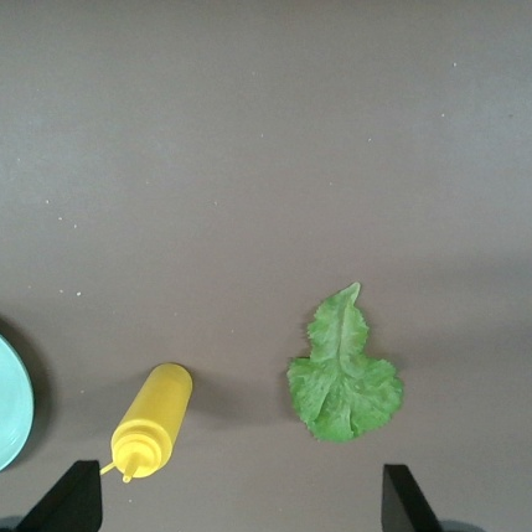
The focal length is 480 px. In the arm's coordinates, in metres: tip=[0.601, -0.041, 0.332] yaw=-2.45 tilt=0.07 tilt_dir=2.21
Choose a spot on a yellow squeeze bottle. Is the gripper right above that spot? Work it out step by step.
Yellow squeeze bottle: pixel (144, 437)
Going straight down, the gripper lands at: (265, 298)
Error right in the picture ≈ -0.091 m
Error up in the picture ≈ -0.078 m
Picture right, in the arm's axes = (cos(yaw), sin(yaw)) = (cos(-2.45), sin(-2.45)) = (-0.770, -0.638)
Picture up, in the arm's axes = (-sin(yaw), cos(yaw)) = (0.638, -0.770)
Move = error right · picture right + error up · picture up = -0.091 · (-0.770, -0.638) + (-0.078) · (0.638, -0.770) = (0.020, 0.118) m
Target = tip + move = (0.601, -0.041) + (0.020, 0.118) = (0.621, 0.077) m
Distance to move = √(0.020² + 0.118²) = 0.120 m
Lined up (within 0.02 m)? 0.120 ≥ 0.02, so no
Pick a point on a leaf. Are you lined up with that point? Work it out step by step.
Leaf: pixel (345, 391)
Going straight down, the gripper lands at: (265, 298)
Error right in the picture ≈ 0.080 m
Error up in the picture ≈ -0.098 m
Picture right, in the arm's axes = (cos(yaw), sin(yaw)) = (cos(-2.45), sin(-2.45)) = (-0.770, -0.638)
Picture up, in the arm's axes = (-sin(yaw), cos(yaw)) = (0.638, -0.770)
Move = error right · picture right + error up · picture up = 0.080 · (-0.770, -0.638) + (-0.098) · (0.638, -0.770) = (-0.124, 0.024) m
Target = tip + move = (0.601, -0.041) + (-0.124, 0.024) = (0.477, -0.017) m
Distance to move = √((-0.124)² + 0.024²) = 0.126 m
Lined up (within 0.02 m)? 0.126 ≥ 0.02, so no
